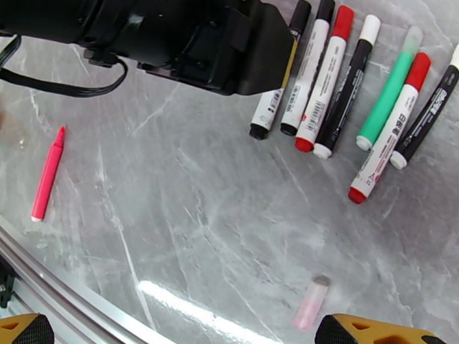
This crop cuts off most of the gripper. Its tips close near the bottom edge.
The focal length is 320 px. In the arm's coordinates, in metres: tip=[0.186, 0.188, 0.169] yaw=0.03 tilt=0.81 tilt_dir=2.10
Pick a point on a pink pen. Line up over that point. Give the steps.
Pink pen: pixel (45, 189)
Where the gripper would land: (281, 281)
Offset right in the image: about -0.273 m
Offset up in the image: about 0.098 m
Image right, in the arm's axes = (cos(yaw), sin(yaw)) = (cos(0.03), sin(0.03)) = (1.000, 0.030)
Image up, in the arm's axes = (-sin(yaw), cos(yaw)) = (-0.030, 1.000)
Move = offset right * image right + offset up * image up = -0.273 * (1.000, 0.030) + 0.098 * (-0.030, 1.000) = (-0.276, 0.090) m
Target = tip + move = (0.186, 0.188) + (-0.276, 0.090) = (-0.090, 0.278) m
Length of the move = sqrt((-0.276)^2 + 0.090^2) = 0.290 m
Lined up already (within 0.02 m)? 0.290 >= 0.02, so no
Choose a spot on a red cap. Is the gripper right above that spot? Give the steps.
Red cap: pixel (345, 16)
Where the gripper would land: (281, 281)
Offset right in the image: about 0.089 m
Offset up in the image: about 0.218 m
Image right, in the arm's axes = (cos(yaw), sin(yaw)) = (cos(0.03), sin(0.03)) = (1.000, 0.030)
Image up, in the arm's axes = (-sin(yaw), cos(yaw)) = (-0.030, 1.000)
Move = offset right * image right + offset up * image up = 0.089 * (1.000, 0.030) + 0.218 * (-0.030, 1.000) = (0.082, 0.221) m
Target = tip + move = (0.186, 0.188) + (0.082, 0.221) = (0.268, 0.409) m
Length of the move = sqrt(0.082^2 + 0.221^2) = 0.236 m
Lined up (within 0.02 m)? 0.236 >= 0.02, so no
